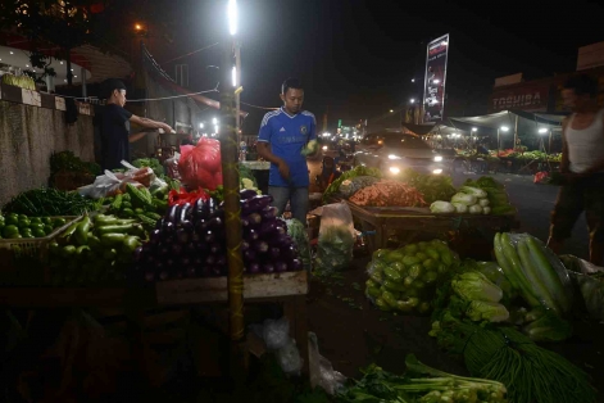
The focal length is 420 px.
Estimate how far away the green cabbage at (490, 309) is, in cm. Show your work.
Edge pixels: (466, 309), (509, 314)
True size ≈ 37.1 cm
Size in the image = √((509 − 466)² + (314 − 309)²) = 43 px
Depth = focal length × true size / size in the image = 420 × 37.1 / 43 = 362.4 cm
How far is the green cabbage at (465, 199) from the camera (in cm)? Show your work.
Edge pixels: (452, 197), (476, 200)
True size ≈ 35.5 cm
Size in the image = √((476 − 452)² + (200 − 197)²) = 24 px
Depth = focal length × true size / size in the image = 420 × 35.5 / 24 = 621.2 cm
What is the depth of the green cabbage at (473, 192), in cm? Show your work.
Edge pixels: (462, 186), (486, 196)
True size ≈ 37.7 cm
Size in the image = √((486 − 462)² + (196 − 186)²) = 26 px
Depth = focal length × true size / size in the image = 420 × 37.7 / 26 = 609.0 cm
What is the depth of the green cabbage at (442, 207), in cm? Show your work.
Edge pixels: (429, 208), (454, 208)
True size ≈ 36.6 cm
Size in the image = 454 − 429 = 25 px
Depth = focal length × true size / size in the image = 420 × 36.6 / 25 = 614.9 cm
